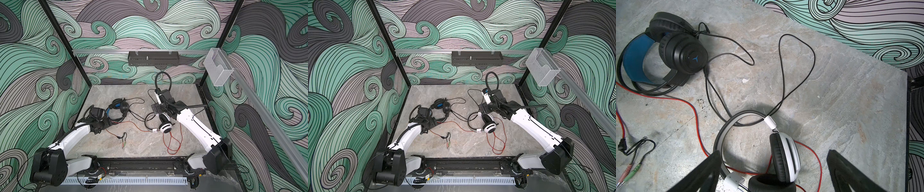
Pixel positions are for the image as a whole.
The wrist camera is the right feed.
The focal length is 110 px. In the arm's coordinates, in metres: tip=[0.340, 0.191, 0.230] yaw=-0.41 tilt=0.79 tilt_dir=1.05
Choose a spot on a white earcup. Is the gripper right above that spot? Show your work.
White earcup: pixel (789, 158)
Going straight down, the gripper lands at: (764, 139)
Offset right in the image ≈ 0.046 m
Offset up in the image ≈ -0.027 m
Image right, in the arm's axes = (cos(yaw), sin(yaw)) = (cos(-0.41), sin(-0.41)) = (0.917, -0.399)
Image up, in the arm's axes = (-sin(yaw), cos(yaw)) = (0.399, 0.917)
Move = offset right * image right + offset up * image up = 0.046 * (0.917, -0.399) + (-0.027) * (0.399, 0.917) = (0.031, -0.043) m
Goal = tip + move = (0.340, 0.191) + (0.031, -0.043) = (0.371, 0.148) m
Length of the move = sqrt(0.031^2 + (-0.043)^2) = 0.053 m
Lined up (within 0.02 m)? 0.053 >= 0.02, so no
